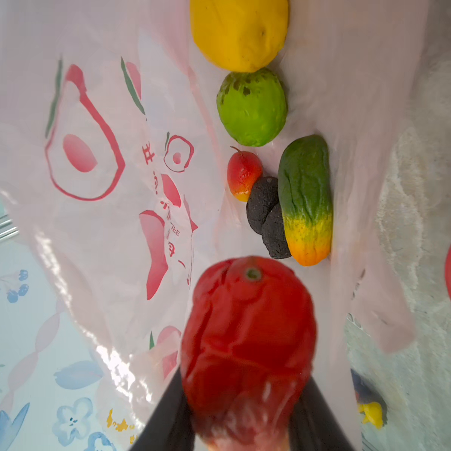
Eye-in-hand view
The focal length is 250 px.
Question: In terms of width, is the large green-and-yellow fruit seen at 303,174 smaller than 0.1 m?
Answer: Yes

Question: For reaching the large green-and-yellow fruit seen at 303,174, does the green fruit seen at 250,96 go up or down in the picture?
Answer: down

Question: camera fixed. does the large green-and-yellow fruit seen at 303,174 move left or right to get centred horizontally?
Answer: left

